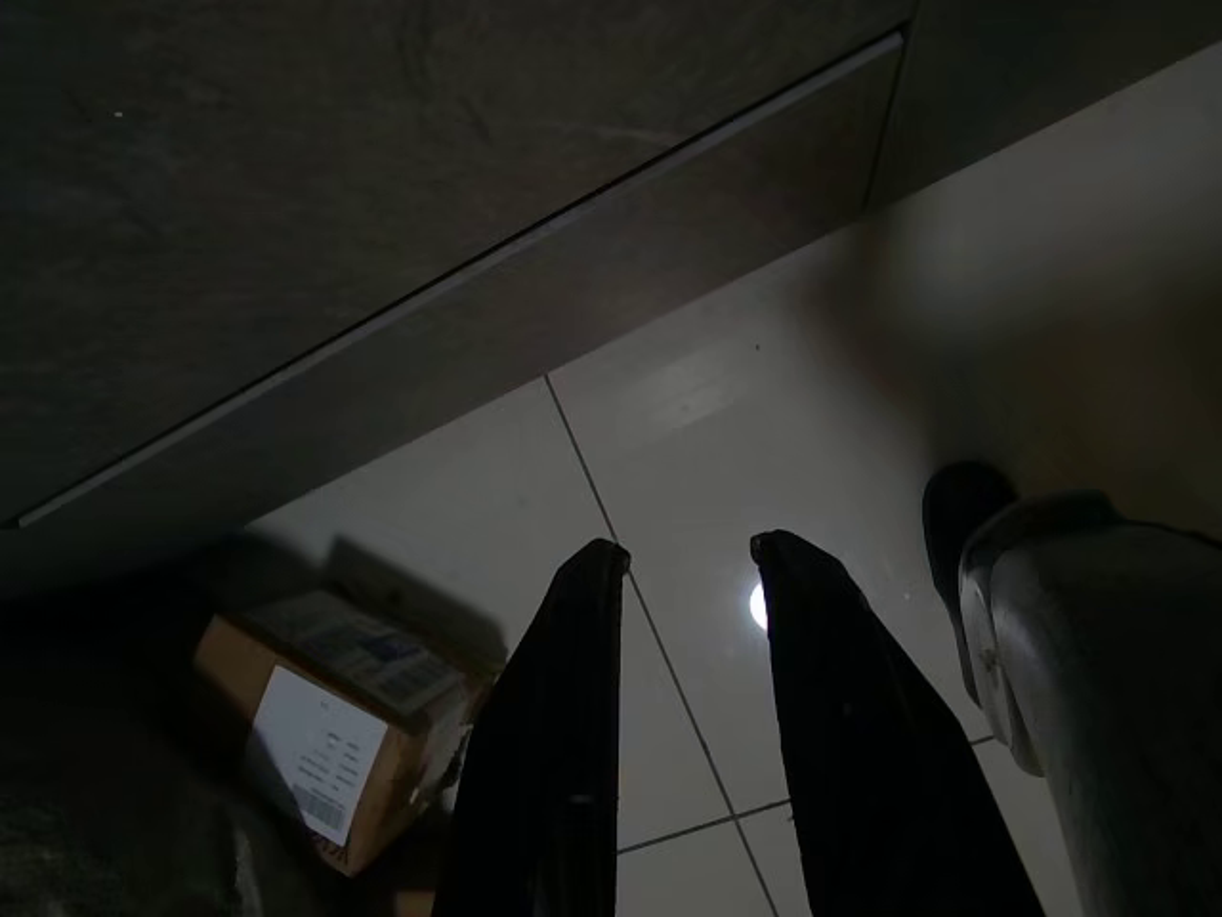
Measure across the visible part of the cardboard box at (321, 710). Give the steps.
Real size ~ 16.4 cm
Edges: (273, 804), (371, 615)
Size in pixels = sqrt((371 - 273)**2 + (804 - 615)**2) = 213 px
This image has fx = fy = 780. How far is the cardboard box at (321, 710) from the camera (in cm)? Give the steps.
Depth = focal length * real size / size in pixels = 780 * 16.4 / 213 = 60.1 cm
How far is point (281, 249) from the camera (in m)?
0.263
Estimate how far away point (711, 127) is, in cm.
31.4
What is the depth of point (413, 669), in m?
0.648
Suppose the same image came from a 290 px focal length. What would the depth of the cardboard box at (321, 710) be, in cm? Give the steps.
Depth = focal length * real size / size in pixels = 290 * 16.4 / 213 = 22.3 cm
